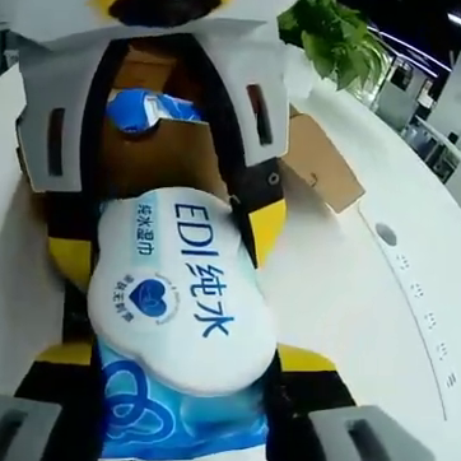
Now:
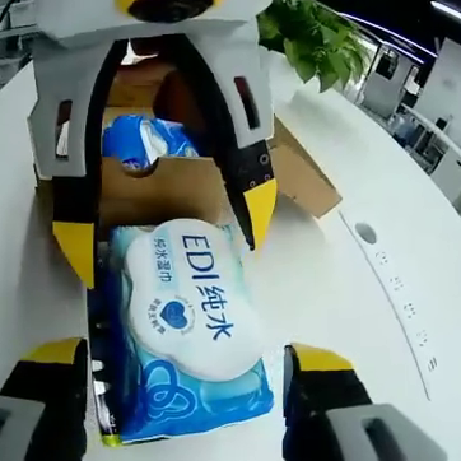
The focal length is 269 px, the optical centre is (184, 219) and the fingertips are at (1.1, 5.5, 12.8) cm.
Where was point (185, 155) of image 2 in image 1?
[190, 121]
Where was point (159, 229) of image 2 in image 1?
[147, 195]
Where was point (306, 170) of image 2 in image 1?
[327, 152]
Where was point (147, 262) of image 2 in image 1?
[123, 230]
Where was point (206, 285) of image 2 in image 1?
[200, 264]
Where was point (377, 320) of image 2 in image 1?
[397, 328]
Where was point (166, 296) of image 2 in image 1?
[142, 272]
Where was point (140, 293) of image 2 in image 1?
[107, 266]
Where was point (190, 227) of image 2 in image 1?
[186, 195]
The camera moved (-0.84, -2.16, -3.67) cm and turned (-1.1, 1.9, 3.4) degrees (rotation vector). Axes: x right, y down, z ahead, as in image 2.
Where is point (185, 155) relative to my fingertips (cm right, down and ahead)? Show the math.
Same point in image 1: (190, 121)
Lens distortion: too large to triangulate
Depth ~ 24.9 cm
Right of the camera = (x - centre x) * depth / focal length = (185 - 184) * 24.9 / 269 = 0.1 cm
Down from the camera = (y - centre y) * depth / focal length = (155 - 219) * 24.9 / 269 = -5.9 cm
Offset = (right, down, depth) - fingertips = (0.1, -5.9, 24.9) - (1.1, 5.5, 12.8) = (-1.0, -11.4, 12.1) cm
Between the fingers? no
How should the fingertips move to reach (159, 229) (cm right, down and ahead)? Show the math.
Same point in image 1: (147, 195)
Lens distortion: small
Without the rotation = (147, 195) rotated by (1.1, -1.9, -3.4) degrees = (136, 192)
Parallax in y = 192 - 229 = -37 px
Pixels from centre = 192 - 219 = -27 px
Depth = (focal length * move down - pixels from centre * move ahead) / parallax = (269 * (-2.16) - (-27) * (-3.67)) / (-37) = (-581.04 - 99.09) / (-37) = -680.13 / (-37) = 18.4 cm
Right of the camera = (x - centre x) * depth / focal length = (159 - 184) * 18.4 / 269 = -1.7 cm
Down from the camera = (y - centre y) * depth / focal length = (229 - 219) * 18.4 / 269 = 0.7 cm
Offset = (right, down, depth) - fingertips = (-1.7, 0.7, 18.4) - (1.1, 5.5, 12.8) = (-2.8, -4.8, 5.6) cm
Between the fingers? no
